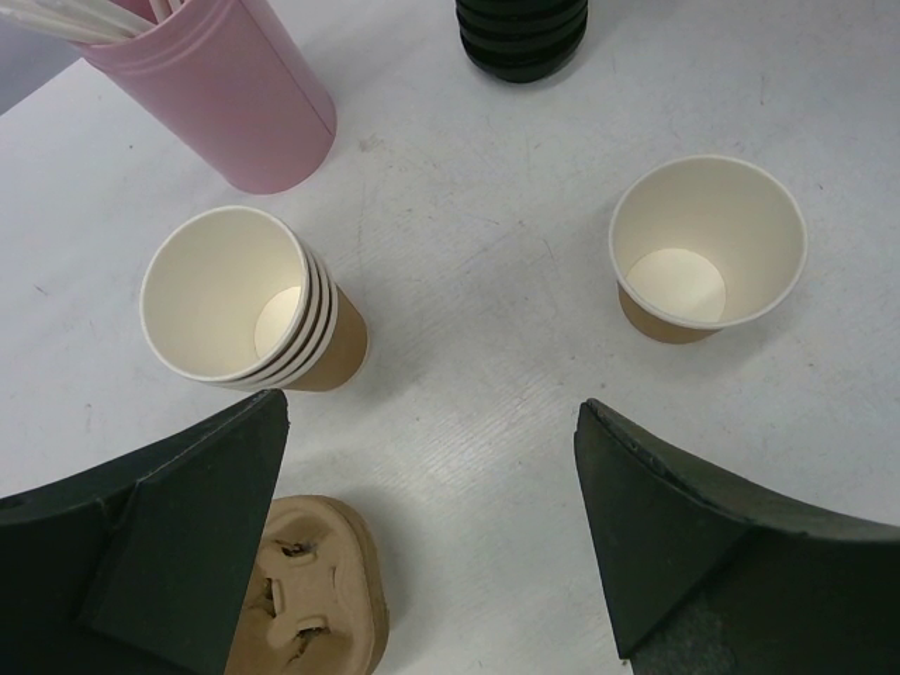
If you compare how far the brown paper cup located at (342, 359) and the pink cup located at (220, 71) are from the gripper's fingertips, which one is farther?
pink cup
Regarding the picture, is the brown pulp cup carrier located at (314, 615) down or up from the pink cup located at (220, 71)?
down
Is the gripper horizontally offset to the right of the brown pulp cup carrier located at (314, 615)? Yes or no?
yes
